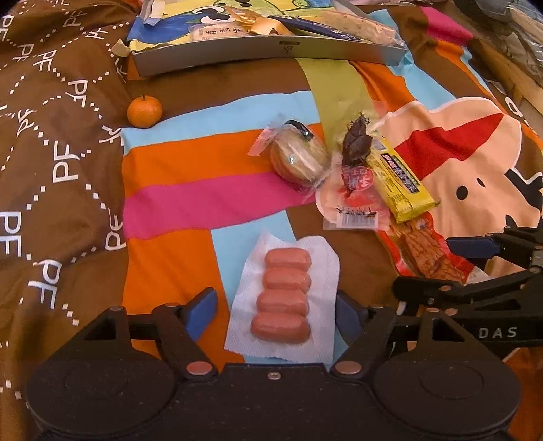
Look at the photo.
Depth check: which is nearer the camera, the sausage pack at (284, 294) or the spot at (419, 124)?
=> It looks like the sausage pack at (284, 294) is nearer.
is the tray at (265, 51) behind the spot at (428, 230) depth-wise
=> Yes.
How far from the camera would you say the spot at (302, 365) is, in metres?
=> The camera is 0.062 m from the spot at (302, 365).
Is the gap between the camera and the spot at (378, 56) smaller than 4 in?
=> No.
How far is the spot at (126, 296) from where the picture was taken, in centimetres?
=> Roughly 13.6 cm.
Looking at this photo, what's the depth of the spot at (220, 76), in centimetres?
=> Approximately 22.7 cm.
